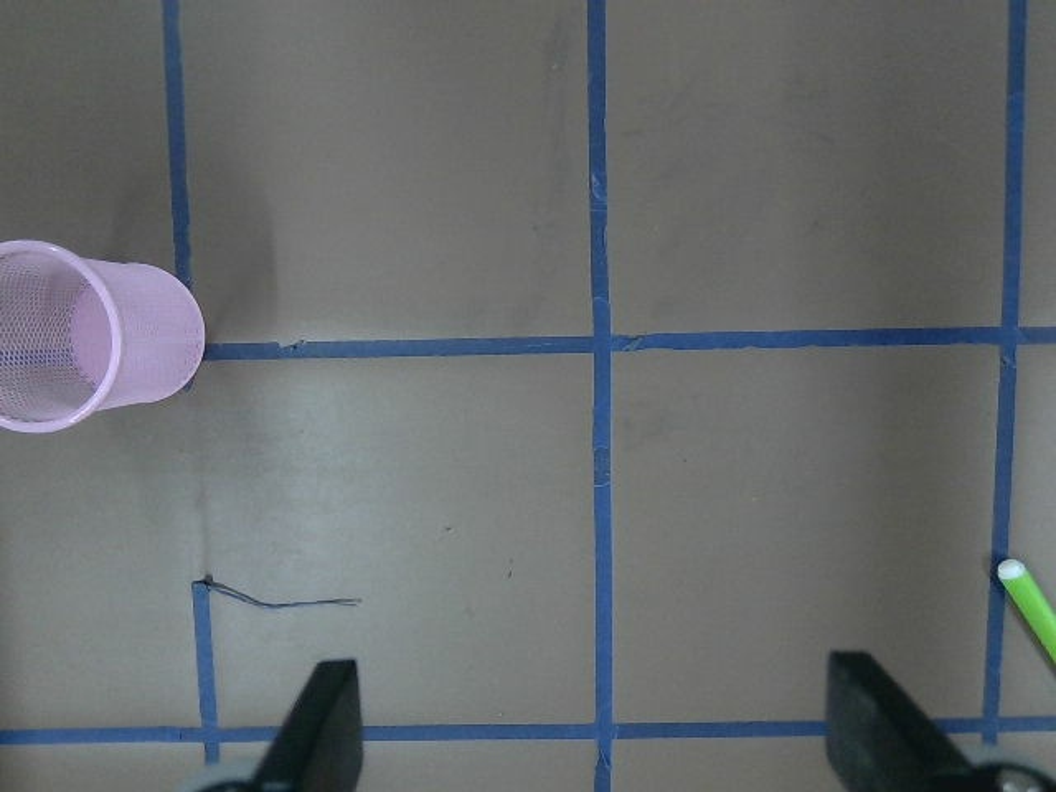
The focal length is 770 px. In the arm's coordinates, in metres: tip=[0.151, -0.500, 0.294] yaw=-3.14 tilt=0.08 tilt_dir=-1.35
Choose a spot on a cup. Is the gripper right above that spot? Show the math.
Cup: pixel (83, 334)
Going straight down, the gripper lands at: (562, 475)
Offset right in the image: about -0.281 m
Offset up in the image: about 0.089 m
Image right, in the arm's axes = (cos(yaw), sin(yaw)) = (cos(-3.14), sin(-3.14)) = (-1.000, -0.002)
Image up, in the arm's axes = (-sin(yaw), cos(yaw)) = (0.002, -1.000)
Move = offset right * image right + offset up * image up = -0.281 * (-1.000, -0.002) + 0.089 * (0.002, -1.000) = (0.281, -0.088) m
New position = tip + move = (0.151, -0.500) + (0.281, -0.088) = (0.432, -0.588) m
Length of the move = sqrt(0.281^2 + (-0.088)^2) = 0.294 m
Lined up (within 0.02 m)? 0.294 >= 0.02, so no
